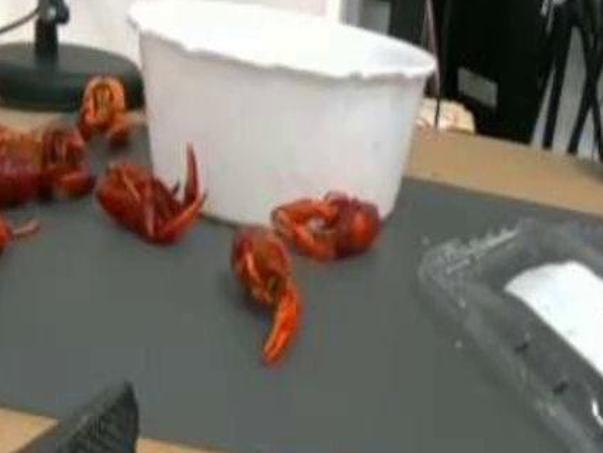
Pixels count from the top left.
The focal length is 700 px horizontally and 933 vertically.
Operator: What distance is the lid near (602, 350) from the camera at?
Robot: Roughly 13.0 in.
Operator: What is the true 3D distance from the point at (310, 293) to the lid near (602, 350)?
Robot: Roughly 6.4 in.
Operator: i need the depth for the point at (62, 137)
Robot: Around 20.0 in.
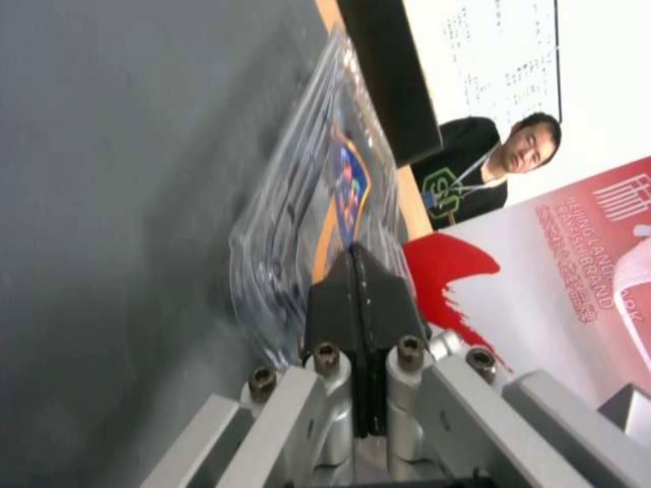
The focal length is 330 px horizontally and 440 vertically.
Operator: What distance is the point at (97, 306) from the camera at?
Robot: Roughly 3.2 in.
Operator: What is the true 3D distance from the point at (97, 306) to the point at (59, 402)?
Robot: Roughly 0.7 in.
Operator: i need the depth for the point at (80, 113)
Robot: Around 3.5 in.
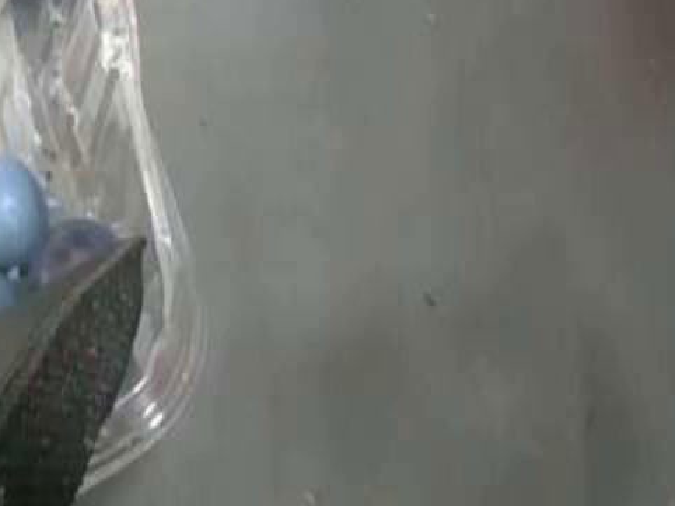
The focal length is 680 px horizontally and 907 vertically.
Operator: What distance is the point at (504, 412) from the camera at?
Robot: Roughly 5.8 in.
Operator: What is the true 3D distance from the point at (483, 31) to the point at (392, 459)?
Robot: Roughly 4.4 in.
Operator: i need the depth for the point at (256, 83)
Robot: Around 7.6 in.
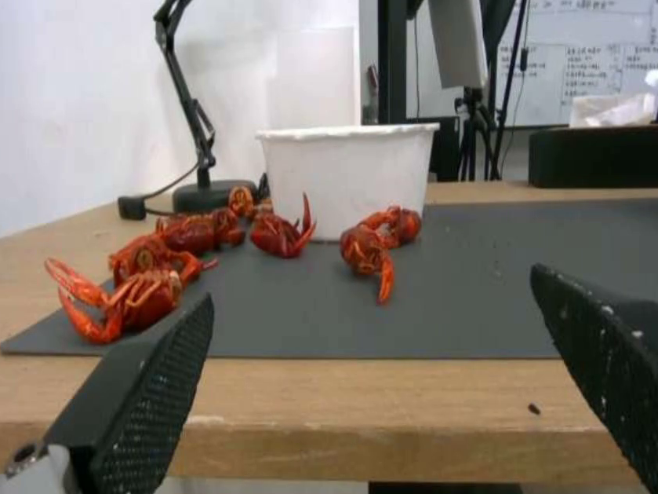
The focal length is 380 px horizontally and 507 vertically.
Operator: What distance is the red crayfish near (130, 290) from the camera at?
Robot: Roughly 9.8 in.
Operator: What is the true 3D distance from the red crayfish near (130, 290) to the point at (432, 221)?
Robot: Roughly 13.9 in.
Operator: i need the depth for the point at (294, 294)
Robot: Around 11.8 in.
